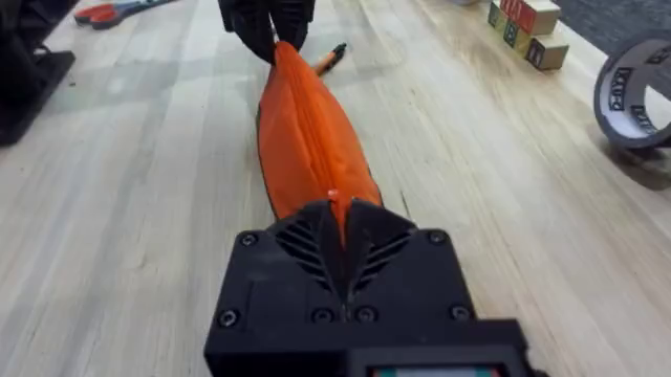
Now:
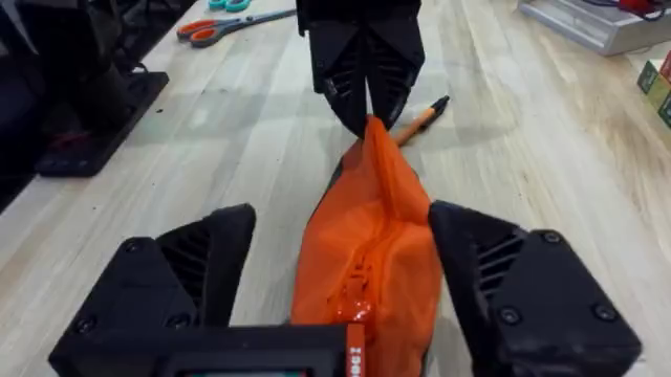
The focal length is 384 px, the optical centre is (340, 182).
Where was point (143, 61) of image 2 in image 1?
[44, 42]
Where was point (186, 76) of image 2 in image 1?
[93, 54]
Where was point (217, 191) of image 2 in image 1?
[149, 137]
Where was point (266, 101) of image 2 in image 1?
[181, 65]
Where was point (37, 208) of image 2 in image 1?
out of view
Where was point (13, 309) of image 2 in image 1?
out of view
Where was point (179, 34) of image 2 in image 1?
[77, 18]
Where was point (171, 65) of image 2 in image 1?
[75, 46]
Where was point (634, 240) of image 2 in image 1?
[494, 119]
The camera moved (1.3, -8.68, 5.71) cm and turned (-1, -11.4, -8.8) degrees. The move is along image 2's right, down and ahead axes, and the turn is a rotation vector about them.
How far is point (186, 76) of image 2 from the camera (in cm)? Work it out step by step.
Match in image 1: (93, 54)
Lens distortion: small
With the camera's turn undone = (93, 54) rotated by (1, 11.4, 8.8) degrees = (209, 31)
Shift in y = 31 − 76 = -45 px
Pixels from centre = 31 − 182 = -151 px
Depth = (focal length × move down − pixels from centre × move ahead) / shift = (384 × (-8.68) − (-151) × 5.71) / (-45) = (-3333.12 − (-862.21)) / (-45) = -2470.91 / (-45) = 54.9 cm
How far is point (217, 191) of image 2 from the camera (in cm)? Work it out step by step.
Match in image 1: (149, 137)
Lens distortion: small
With the camera's turn undone = (149, 137) rotated by (1, 11.4, 8.8) degrees = (245, 112)
Shift in y = 112 − 191 = -79 px
Pixels from centre = 112 − 182 = -70 px
Depth = (focal length × move down − pixels from centre × move ahead) / shift = (384 × (-8.68) − (-70) × 5.71) / (-79) = (-3333.12 − (-399.7)) / (-79) = -2933.42 / (-79) = 37.1 cm
